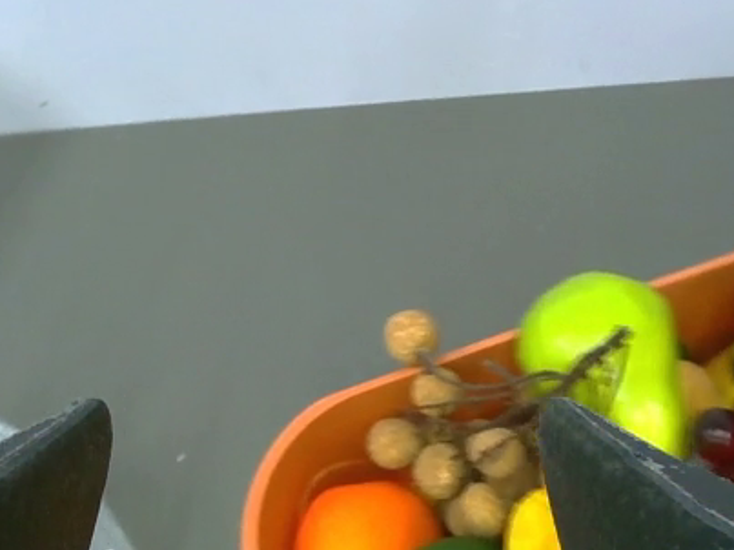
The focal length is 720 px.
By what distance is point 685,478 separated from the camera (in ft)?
0.331

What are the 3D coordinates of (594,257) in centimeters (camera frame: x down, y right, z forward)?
(-1.3, 18.1, 57.7)

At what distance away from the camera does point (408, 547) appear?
1.066 ft

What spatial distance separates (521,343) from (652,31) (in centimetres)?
44.1

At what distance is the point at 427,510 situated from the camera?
0.345 meters

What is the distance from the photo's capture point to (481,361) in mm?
356

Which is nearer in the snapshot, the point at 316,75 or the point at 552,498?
the point at 552,498

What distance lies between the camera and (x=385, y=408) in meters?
0.364

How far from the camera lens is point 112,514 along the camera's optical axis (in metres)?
0.527

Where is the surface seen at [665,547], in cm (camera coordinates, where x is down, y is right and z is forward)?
(3.6, 4.0, 9.4)

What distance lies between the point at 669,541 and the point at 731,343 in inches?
13.45

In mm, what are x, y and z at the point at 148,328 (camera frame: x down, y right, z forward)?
(48, -196, 631)

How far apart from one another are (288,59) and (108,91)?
22.6cm

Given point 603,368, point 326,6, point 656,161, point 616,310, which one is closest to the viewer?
point 603,368

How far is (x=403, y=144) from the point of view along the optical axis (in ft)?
2.309

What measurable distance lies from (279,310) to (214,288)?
2.85 inches

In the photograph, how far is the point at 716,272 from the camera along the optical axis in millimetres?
351

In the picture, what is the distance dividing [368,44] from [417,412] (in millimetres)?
449

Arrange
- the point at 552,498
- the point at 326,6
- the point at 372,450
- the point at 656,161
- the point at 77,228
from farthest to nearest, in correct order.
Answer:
the point at 77,228 > the point at 326,6 > the point at 656,161 > the point at 372,450 > the point at 552,498

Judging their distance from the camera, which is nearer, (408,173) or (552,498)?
(552,498)

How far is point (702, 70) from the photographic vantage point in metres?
0.668

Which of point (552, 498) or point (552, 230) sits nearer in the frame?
point (552, 498)

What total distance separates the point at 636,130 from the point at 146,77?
1.654 feet
